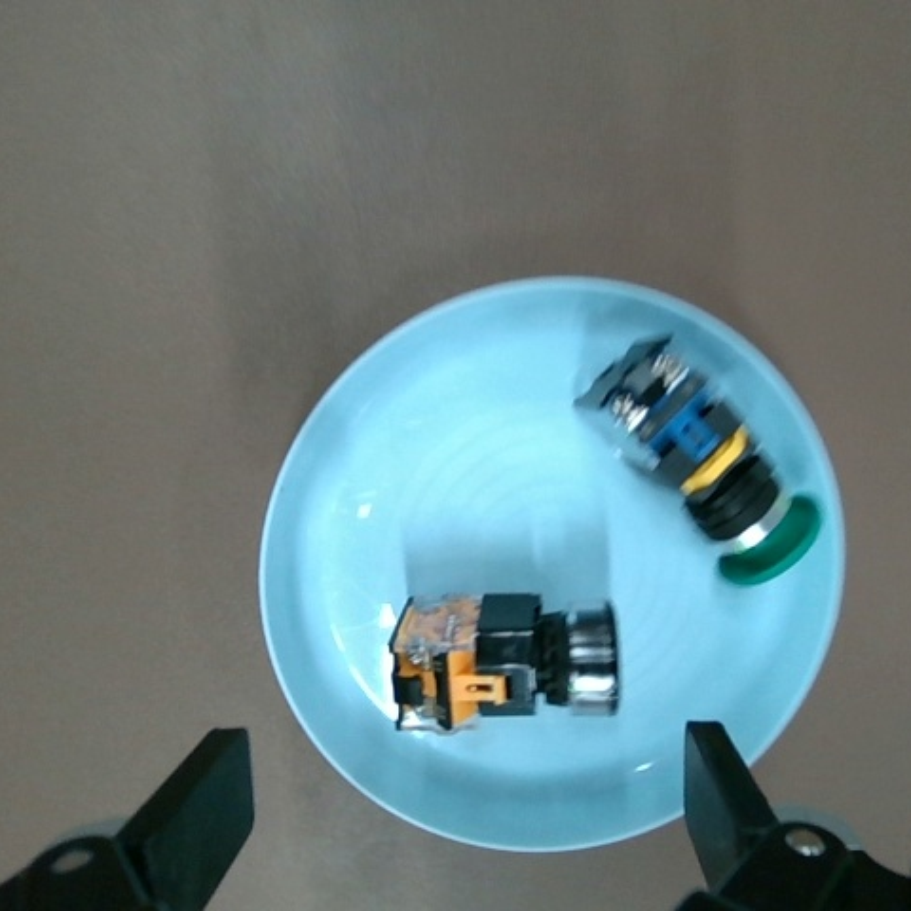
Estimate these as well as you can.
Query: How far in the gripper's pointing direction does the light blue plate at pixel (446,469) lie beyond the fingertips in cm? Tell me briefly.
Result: Something like 7.8 centimetres.
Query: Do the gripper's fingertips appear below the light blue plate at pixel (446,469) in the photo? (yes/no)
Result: Yes.
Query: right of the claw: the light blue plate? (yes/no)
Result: no
